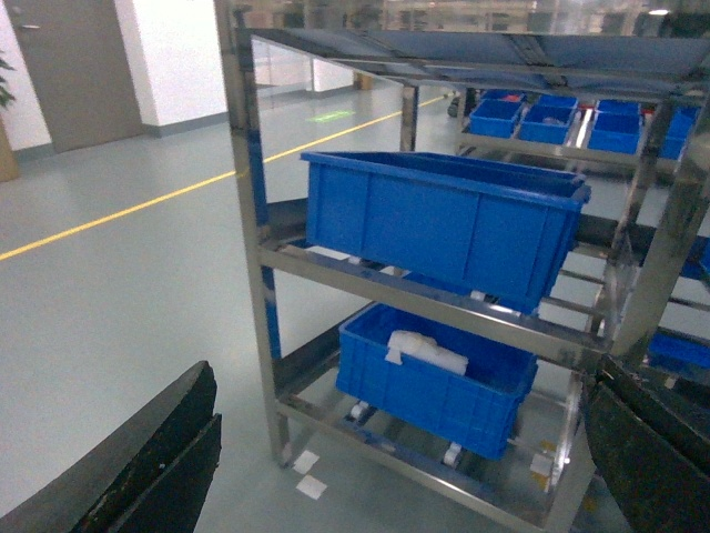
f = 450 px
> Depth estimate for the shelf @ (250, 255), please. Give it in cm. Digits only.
87.5
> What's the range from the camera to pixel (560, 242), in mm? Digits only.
653
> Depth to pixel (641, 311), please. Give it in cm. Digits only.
54.6
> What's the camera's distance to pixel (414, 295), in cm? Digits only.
71.7
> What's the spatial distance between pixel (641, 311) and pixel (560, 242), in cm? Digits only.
15.1
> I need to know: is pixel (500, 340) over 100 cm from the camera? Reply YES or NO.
NO.
